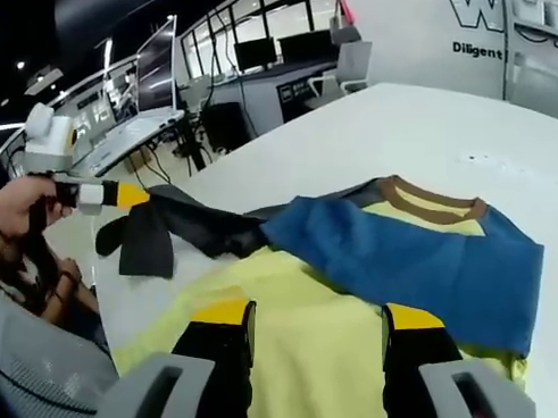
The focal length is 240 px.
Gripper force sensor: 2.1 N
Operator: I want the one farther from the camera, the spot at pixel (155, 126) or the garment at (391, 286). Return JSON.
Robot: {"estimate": "spot at pixel (155, 126)"}
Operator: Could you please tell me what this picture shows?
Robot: A gripper's view of a white table with a yellow garment that has blue and dark sleeves lying on it, in a room with desks and monitors.
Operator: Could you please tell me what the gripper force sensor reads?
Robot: The gripper force sensor reads 2.1 N.
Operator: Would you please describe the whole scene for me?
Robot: A yellow garment with a brown collar and blue and dark sleeves lies on a white table, with two yellow-tipped black gripper fingers in the foreground. On the left, another yellow-tipped gripper is near a dark piece of fabric, and part of a person can be seen. Desks, monitors and a chair are in the background, along with a white surface bearing the word "Diligent".
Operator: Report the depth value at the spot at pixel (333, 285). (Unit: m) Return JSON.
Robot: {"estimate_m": 0.216}
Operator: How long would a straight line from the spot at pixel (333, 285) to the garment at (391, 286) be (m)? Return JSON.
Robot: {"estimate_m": 0.055}
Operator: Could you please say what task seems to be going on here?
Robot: It looks like a garment is being folded or arranged on a table using grippers.
